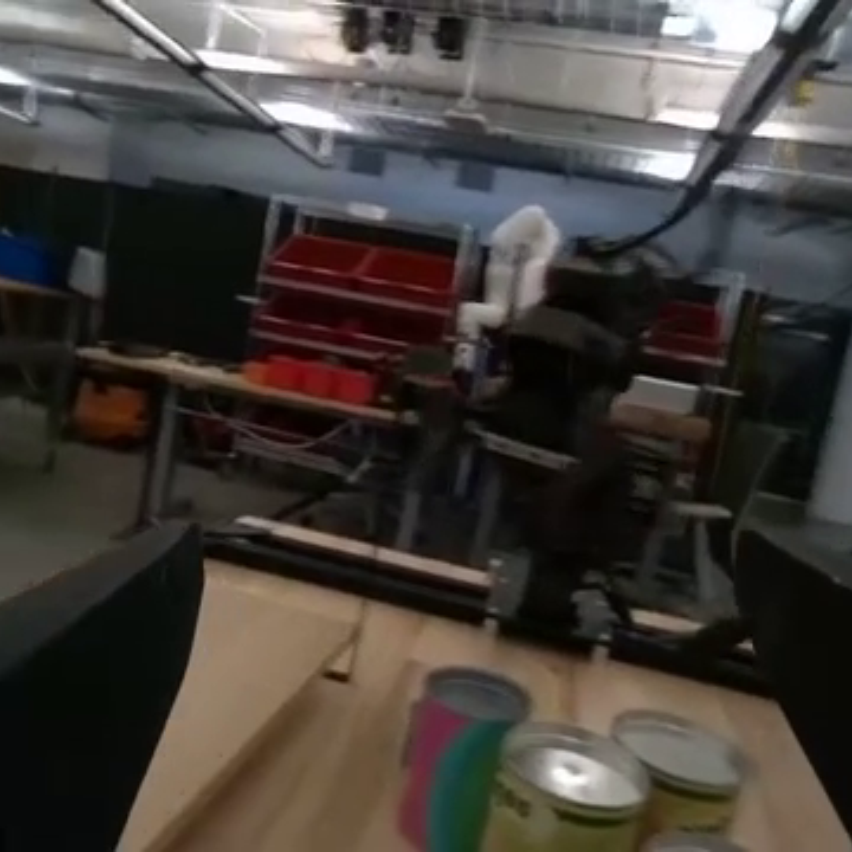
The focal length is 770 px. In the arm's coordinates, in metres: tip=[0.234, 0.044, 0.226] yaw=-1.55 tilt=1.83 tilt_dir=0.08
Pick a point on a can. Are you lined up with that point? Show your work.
Can: pixel (571, 782)
Where the gripper would land if it went straight down: below the picture
Error right in the picture ≈ 0.088 m
Error up in the picture ≈ 0.214 m
Picture right, in the arm's axes = (cos(yaw), sin(yaw)) = (cos(-1.55), sin(-1.55)) = (0.021, -1.000)
Picture up, in the arm's axes = (-sin(yaw), cos(yaw)) = (1.000, 0.021)
Move = error right × picture right + error up × picture up = 0.088 × (0.021, -1.000) + 0.214 × (1.000, 0.021) = (0.216, -0.084) m
Target = tip + move = (0.234, 0.044) + (0.216, -0.084) = (0.450, -0.040) m
Distance to move = √(0.216² + (-0.084)²) = 0.232 m
Lined up (within 0.02 m)? 0.232 ≥ 0.02, so no
